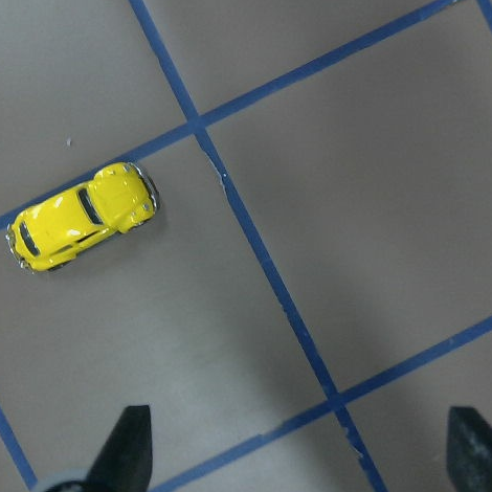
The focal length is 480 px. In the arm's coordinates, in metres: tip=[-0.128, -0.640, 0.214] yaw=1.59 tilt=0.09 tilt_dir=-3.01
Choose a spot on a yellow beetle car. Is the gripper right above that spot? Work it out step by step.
Yellow beetle car: pixel (47, 236)
Spot straight below the gripper: (277, 313)
Gap right in the image ≈ -0.167 m
Gap up in the image ≈ 0.062 m
Image right, in the arm's axes = (cos(yaw), sin(yaw)) = (cos(1.59), sin(1.59)) = (-0.019, 1.000)
Image up, in the arm's axes = (-sin(yaw), cos(yaw)) = (-1.000, -0.019)
Move = gap right · image right + gap up · image up = -0.167 · (-0.019, 1.000) + 0.062 · (-1.000, -0.019) = (-0.059, -0.168) m
New position = tip + move = (-0.128, -0.640) + (-0.059, -0.168) = (-0.187, -0.808) m
Distance to move = √((-0.059)² + (-0.168)²) = 0.178 m
Lined up (within 0.02 m)? 0.178 ≥ 0.02, so no
